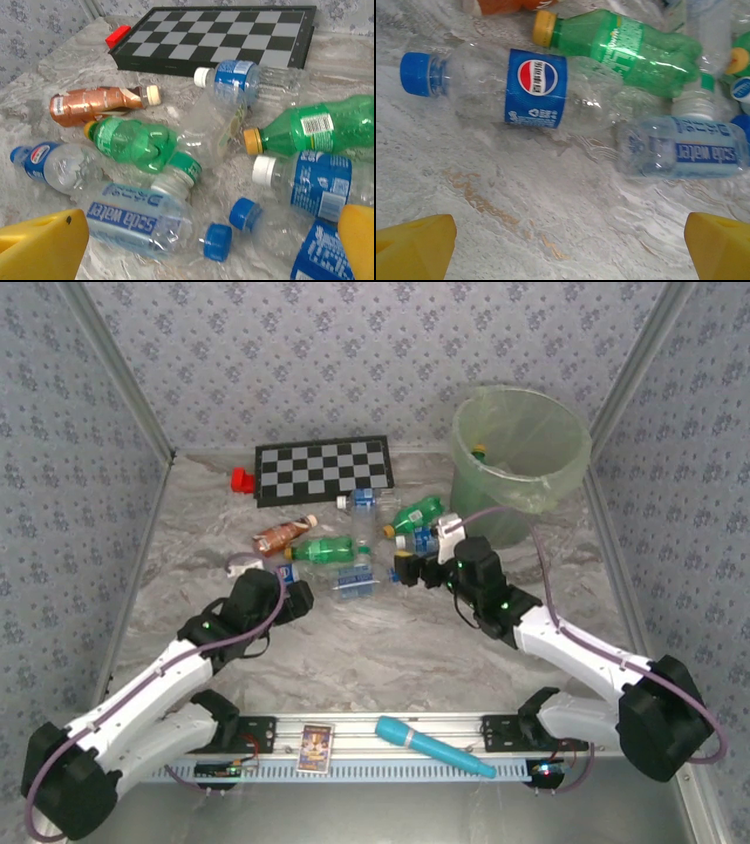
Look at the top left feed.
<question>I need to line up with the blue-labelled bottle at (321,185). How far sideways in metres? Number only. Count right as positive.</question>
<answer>+0.10</answer>
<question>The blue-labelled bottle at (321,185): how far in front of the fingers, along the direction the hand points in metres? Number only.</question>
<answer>0.11</answer>
